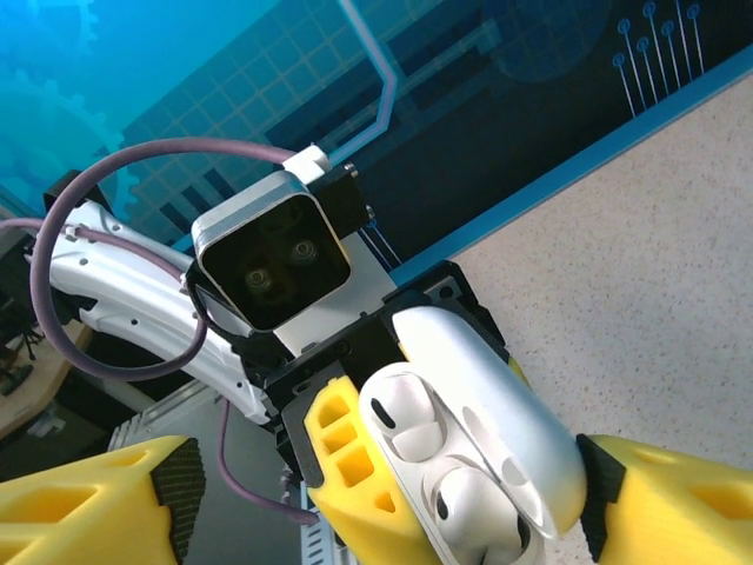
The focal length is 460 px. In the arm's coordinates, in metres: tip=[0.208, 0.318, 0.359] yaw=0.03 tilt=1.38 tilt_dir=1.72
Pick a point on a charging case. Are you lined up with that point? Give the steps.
Charging case: at (500, 430)
Going straight down, the gripper lands at: (420, 490)
Gap right in the image: about 0.024 m
Gap up in the image: about -0.001 m
Image right, in the arm's axes = (cos(yaw), sin(yaw)) = (cos(0.03), sin(0.03)) = (1.000, 0.030)
Image up, in the arm's axes = (-sin(yaw), cos(yaw)) = (-0.030, 1.000)
Move = gap right * image right + gap up * image up = 0.024 * (1.000, 0.030) + (-0.001) * (-0.030, 1.000) = (0.024, 0.000) m
Goal = tip + move = (0.208, 0.318) + (0.024, 0.000) = (0.232, 0.318) m
Distance to move = sqrt(0.024^2 + 0.000^2) = 0.024 m
Lined up (within 0.02 m)? 0.024 >= 0.02, so no
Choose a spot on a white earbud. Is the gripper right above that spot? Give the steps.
White earbud: at (404, 414)
Going straight down, the gripper lands at: (420, 490)
Gap right in the image: about 0.000 m
Gap up in the image: about 0.015 m
Image right, in the arm's axes = (cos(yaw), sin(yaw)) = (cos(0.03), sin(0.03)) = (1.000, 0.030)
Image up, in the arm's axes = (-sin(yaw), cos(yaw)) = (-0.030, 1.000)
Move = gap right * image right + gap up * image up = 0.000 * (1.000, 0.030) + 0.015 * (-0.030, 1.000) = (0.000, 0.015) m
Goal = tip + move = (0.208, 0.318) + (0.000, 0.015) = (0.208, 0.333) m
Distance to move = sqrt(0.000^2 + 0.015^2) = 0.015 m
Lined up (within 0.02 m)? 0.015 < 0.02, so yes
